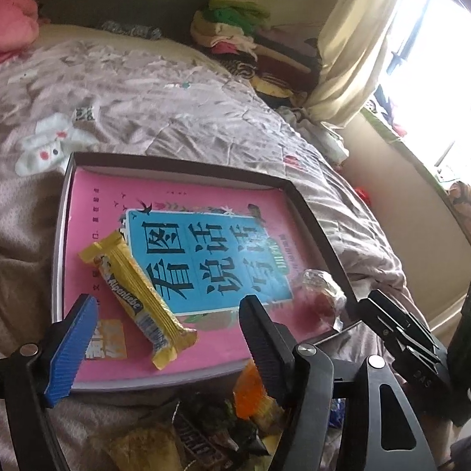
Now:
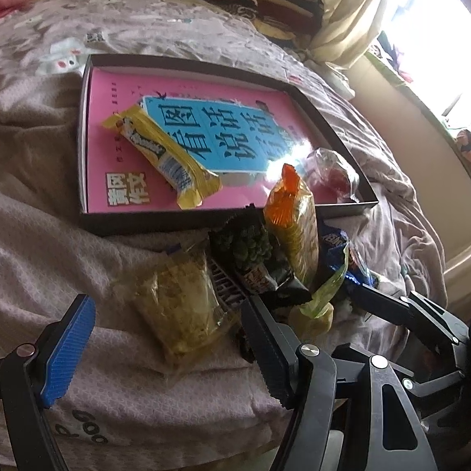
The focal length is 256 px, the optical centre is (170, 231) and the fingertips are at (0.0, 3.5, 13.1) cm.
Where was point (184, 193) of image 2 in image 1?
[159, 352]
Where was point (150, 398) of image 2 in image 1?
out of view
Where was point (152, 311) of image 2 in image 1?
[124, 466]
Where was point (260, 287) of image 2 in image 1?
[223, 446]
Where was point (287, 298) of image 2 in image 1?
[246, 453]
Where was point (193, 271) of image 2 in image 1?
[161, 438]
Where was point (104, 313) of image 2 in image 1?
[82, 461]
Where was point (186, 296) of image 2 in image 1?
[153, 461]
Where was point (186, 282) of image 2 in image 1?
[154, 449]
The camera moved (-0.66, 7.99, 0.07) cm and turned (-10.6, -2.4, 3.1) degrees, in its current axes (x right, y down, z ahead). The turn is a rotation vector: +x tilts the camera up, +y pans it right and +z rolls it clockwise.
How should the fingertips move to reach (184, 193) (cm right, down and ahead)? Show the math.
In image 1: (159, 352)
Lens distortion: too large to triangulate
Depth ≈ 17.8 cm
Right of the camera = (x − centre x) × depth ÷ focal length = (184 − 170) × 17.8 ÷ 256 = 1.0 cm
Down from the camera = (y − centre y) × depth ÷ focal length = (193 − 231) × 17.8 ÷ 256 = -2.6 cm
From the fingertips = (right, down, depth) − fingertips = (1.0, -2.6, 17.8) − (0.0, 3.5, 13.1) = (1.0, -6.1, 4.7) cm
Between the fingers? no
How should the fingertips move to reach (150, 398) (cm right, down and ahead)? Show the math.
In image 1: out of view, so can't triangulate
Depth ≈ 11.3 cm
Right of the camera ≈ -1.1 cm
Down from the camera ≈ 8.7 cm
From the fingertips = (right, down, depth) − fingertips = (-1.1, 8.7, 11.3) − (0.0, 3.5, 13.1) = (-1.1, 5.2, -1.8) cm
Between the fingers? no
